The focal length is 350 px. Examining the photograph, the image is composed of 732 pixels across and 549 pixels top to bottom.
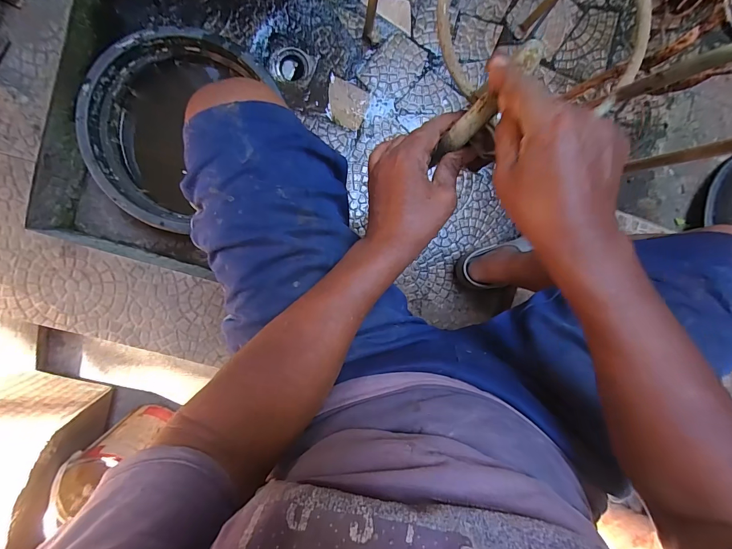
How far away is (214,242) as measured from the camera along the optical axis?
0.342 meters

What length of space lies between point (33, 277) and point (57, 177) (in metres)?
0.196

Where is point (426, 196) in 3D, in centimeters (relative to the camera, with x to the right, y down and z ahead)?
(5.5, -7.1, 31.5)

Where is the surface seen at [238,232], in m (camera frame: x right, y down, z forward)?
(-0.122, -0.040, 0.335)

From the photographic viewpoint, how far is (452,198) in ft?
1.064

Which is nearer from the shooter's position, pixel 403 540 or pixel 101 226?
pixel 403 540

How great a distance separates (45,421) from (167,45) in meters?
0.771

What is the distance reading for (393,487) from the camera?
23.1 centimetres

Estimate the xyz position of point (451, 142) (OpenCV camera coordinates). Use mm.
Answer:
(81, -125, 330)

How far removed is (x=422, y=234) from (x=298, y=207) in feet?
0.415

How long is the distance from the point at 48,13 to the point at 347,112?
55.5cm

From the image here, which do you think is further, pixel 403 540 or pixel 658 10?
pixel 658 10

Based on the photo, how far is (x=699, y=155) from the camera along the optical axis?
0.480 m

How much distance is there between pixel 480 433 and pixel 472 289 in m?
0.611

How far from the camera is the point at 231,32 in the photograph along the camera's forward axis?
0.768 meters

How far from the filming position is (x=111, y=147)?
0.658 metres

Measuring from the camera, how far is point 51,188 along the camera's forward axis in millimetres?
662

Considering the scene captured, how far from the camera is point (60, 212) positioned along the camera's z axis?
697mm

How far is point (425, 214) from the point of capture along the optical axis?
1.037ft

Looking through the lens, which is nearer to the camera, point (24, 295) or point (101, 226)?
point (24, 295)

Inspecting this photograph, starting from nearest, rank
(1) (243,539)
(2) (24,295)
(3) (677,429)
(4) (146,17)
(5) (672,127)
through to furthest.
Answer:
(1) (243,539) → (3) (677,429) → (2) (24,295) → (4) (146,17) → (5) (672,127)

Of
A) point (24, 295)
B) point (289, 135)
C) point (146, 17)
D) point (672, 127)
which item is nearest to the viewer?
point (289, 135)

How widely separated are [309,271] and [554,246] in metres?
0.216
